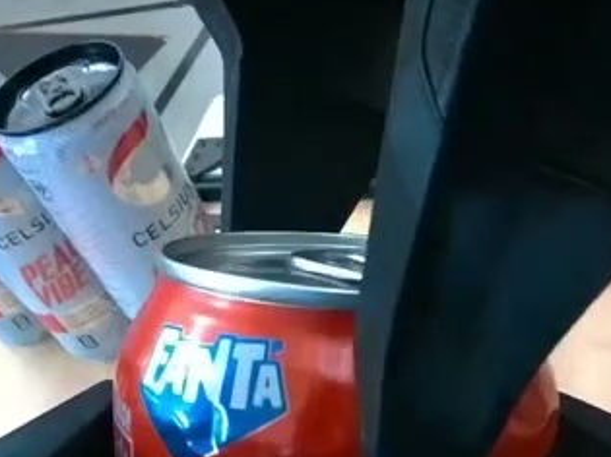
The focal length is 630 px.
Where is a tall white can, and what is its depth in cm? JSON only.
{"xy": [72, 113], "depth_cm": 21.0}
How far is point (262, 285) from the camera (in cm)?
7.4
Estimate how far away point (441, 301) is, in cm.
5.9
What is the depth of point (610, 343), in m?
0.423
